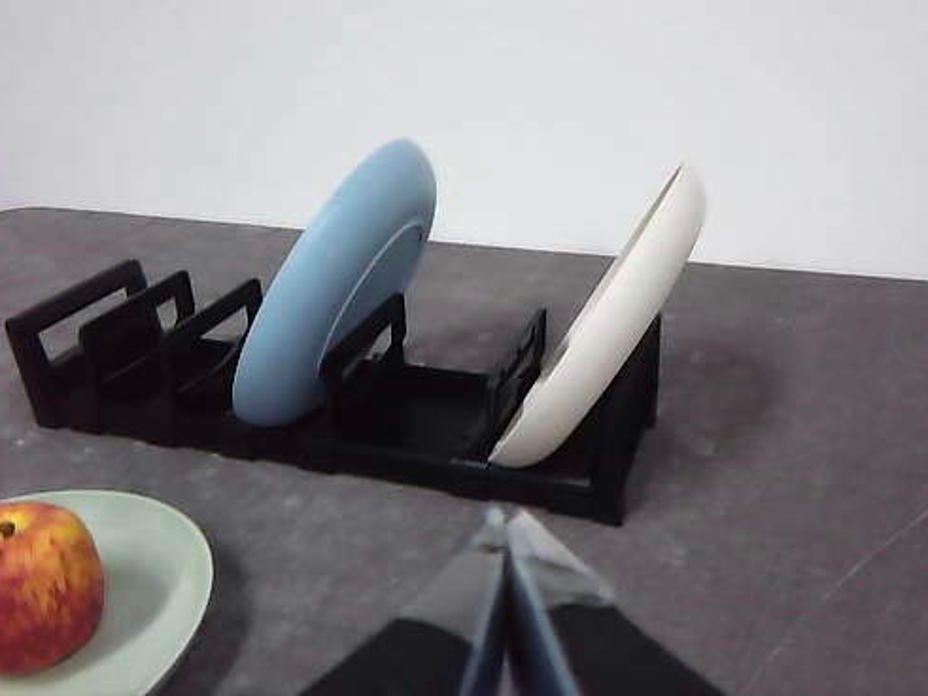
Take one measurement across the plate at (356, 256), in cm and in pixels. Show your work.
Real size ≈ 18.2 cm
Edge pixels: (238, 417), (428, 162)
Apparent size = √((428 − 238)² + (417 − 162)²) = 318 px
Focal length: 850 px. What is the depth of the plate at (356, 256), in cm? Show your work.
Distance = focal length × real size ÷ apparent size = 850 × 18.2 ÷ 318 = 48.6 cm
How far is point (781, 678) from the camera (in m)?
0.373
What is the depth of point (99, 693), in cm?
37.1
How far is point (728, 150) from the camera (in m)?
0.759
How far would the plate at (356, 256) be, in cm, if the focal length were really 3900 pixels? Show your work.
Distance = focal length × real size ÷ apparent size = 3900 × 18.2 ÷ 318 = 223.2 cm
